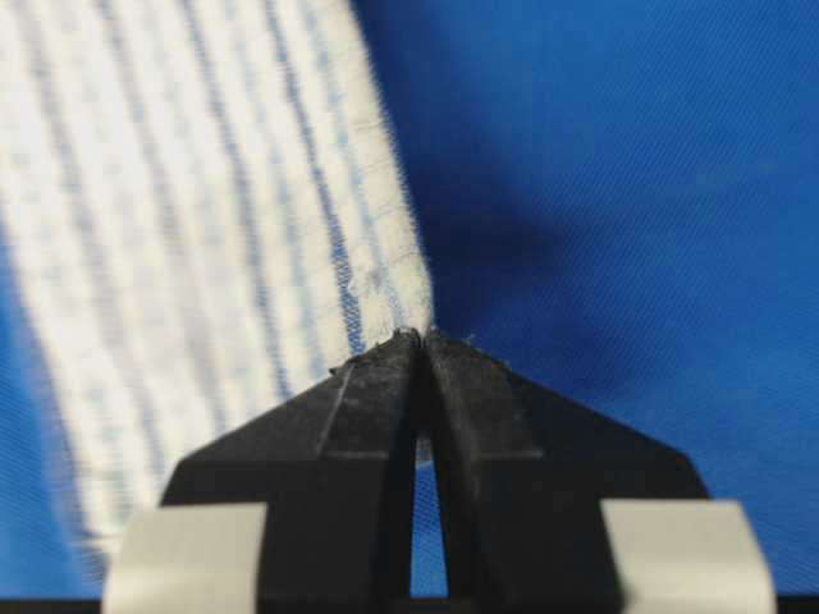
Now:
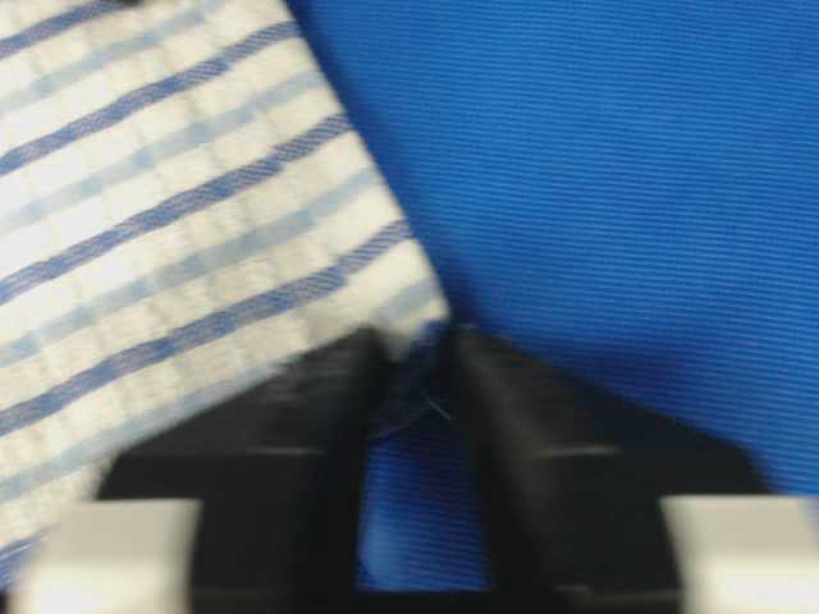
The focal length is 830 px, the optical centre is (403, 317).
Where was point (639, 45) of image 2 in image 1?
out of view
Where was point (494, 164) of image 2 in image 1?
out of view
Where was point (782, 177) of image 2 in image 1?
out of view
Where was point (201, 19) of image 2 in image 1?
out of view
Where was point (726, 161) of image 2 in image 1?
out of view
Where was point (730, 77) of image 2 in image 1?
out of view
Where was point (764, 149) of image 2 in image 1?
out of view
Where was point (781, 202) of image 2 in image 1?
out of view
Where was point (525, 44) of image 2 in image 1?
out of view
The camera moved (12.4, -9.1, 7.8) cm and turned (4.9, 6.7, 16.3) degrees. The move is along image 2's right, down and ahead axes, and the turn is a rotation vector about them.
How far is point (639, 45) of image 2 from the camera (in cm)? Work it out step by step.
Same point in image 1: out of view, so can't triangulate
Depth by eye ≈ 18.5 cm
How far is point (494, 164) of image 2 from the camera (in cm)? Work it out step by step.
Same point in image 1: out of view, so can't triangulate
Depth by eye ≈ 18.0 cm
